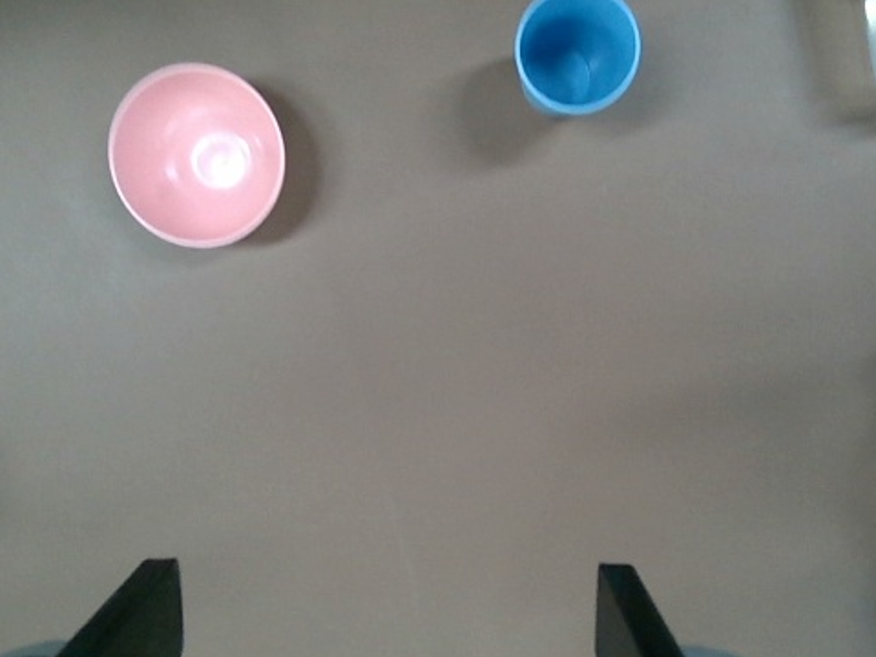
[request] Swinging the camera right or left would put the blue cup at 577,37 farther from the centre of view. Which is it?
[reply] Left
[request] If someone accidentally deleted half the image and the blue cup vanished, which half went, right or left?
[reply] Right
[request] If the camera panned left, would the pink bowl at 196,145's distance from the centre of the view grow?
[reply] No
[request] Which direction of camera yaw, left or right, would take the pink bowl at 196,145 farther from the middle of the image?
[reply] Right
